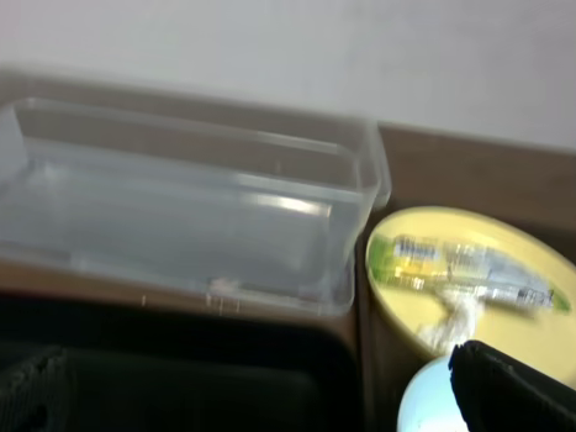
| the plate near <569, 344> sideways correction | right by 0.23 metres |
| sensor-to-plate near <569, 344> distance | 0.29 metres |
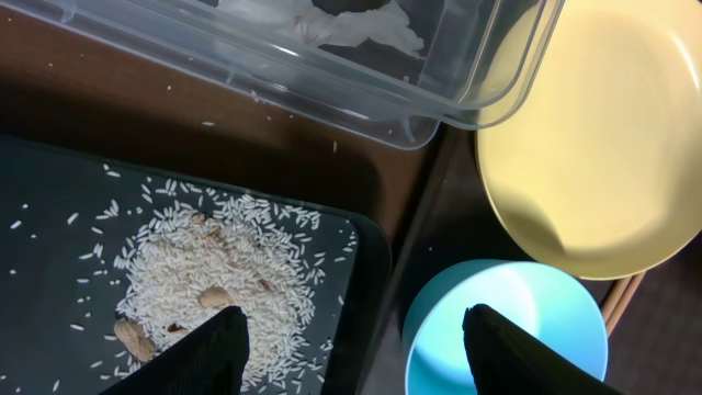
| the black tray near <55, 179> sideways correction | left by 0.16 metres |
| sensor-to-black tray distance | 0.19 metres |
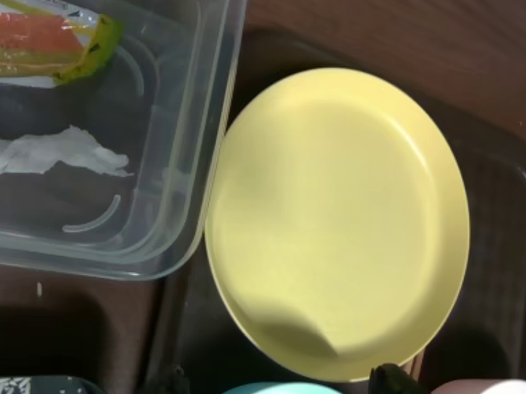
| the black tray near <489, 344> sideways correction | right by 0.16 metres |
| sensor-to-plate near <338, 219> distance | 0.28 metres |
